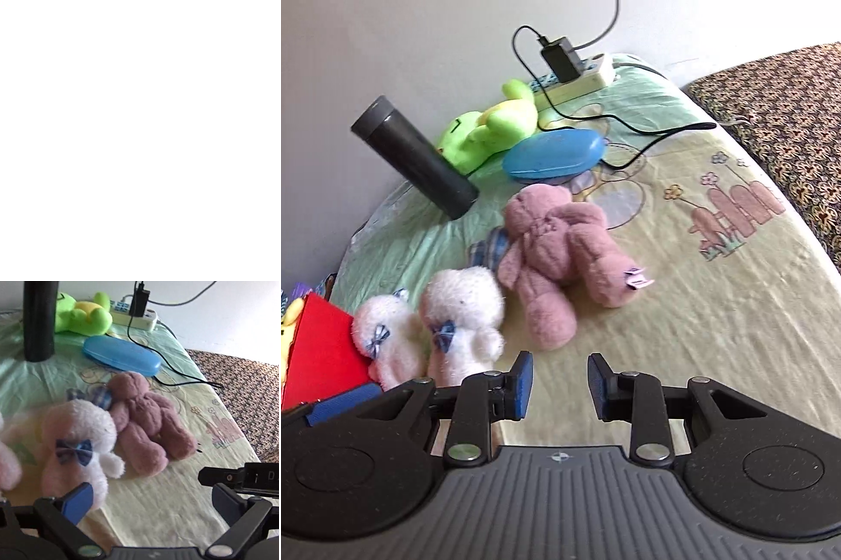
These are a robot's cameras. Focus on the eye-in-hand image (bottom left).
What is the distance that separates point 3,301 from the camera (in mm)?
457

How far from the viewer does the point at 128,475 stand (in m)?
0.27

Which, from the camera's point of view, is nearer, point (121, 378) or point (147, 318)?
point (121, 378)

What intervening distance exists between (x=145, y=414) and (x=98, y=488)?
11.9 cm

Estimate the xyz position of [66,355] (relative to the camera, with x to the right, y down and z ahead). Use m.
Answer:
(-0.140, -0.124, 0.399)

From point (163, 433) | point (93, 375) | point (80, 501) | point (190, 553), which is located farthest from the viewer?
point (93, 375)

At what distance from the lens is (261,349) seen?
0.98m

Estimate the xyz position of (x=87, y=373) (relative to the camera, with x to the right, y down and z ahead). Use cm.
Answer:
(-9.1, -8.3, 38.0)

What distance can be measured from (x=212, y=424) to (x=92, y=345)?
26.5 centimetres

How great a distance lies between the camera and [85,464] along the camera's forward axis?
216 mm

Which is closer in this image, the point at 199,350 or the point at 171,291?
the point at 171,291

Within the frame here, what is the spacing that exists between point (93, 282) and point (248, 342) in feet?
2.45

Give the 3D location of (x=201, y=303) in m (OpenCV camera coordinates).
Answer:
(0.213, -0.417, 0.692)

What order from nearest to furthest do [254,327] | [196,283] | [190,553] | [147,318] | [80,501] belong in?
[190,553]
[80,501]
[147,318]
[196,283]
[254,327]

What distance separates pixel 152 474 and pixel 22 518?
0.19 metres

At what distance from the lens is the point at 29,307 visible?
29.5cm

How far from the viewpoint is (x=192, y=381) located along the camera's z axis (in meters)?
0.45

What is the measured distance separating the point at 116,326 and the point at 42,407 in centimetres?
31.2

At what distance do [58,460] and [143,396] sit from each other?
5.94 inches

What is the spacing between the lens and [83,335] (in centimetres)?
45.9

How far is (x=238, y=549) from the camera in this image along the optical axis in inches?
2.23

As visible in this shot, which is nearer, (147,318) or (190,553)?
(190,553)

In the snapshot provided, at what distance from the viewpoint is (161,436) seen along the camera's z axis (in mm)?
294
